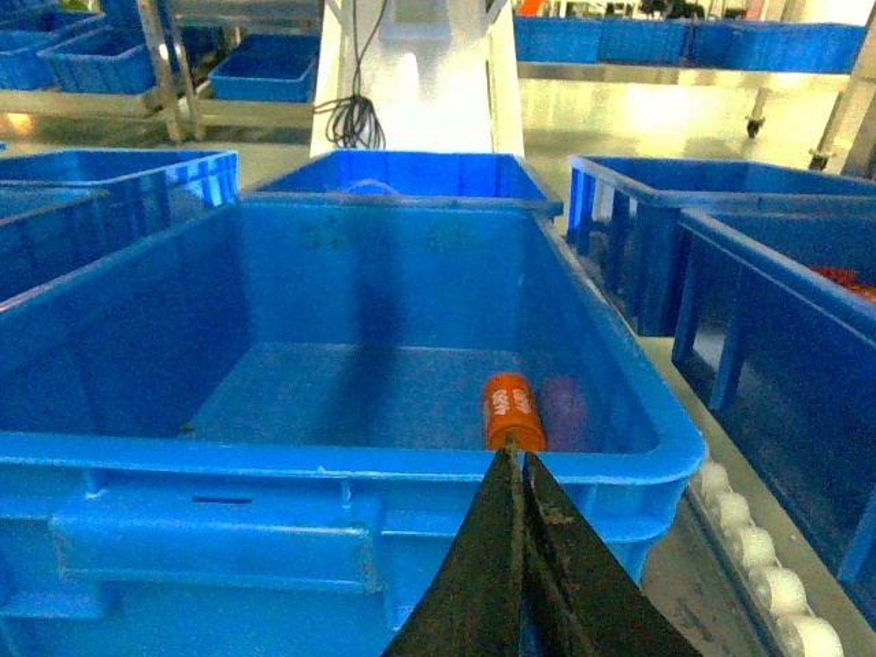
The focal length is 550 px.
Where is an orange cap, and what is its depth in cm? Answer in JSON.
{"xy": [511, 408], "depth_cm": 43.8}
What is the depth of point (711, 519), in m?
0.421
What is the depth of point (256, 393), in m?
0.525
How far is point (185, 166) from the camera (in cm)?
82.9
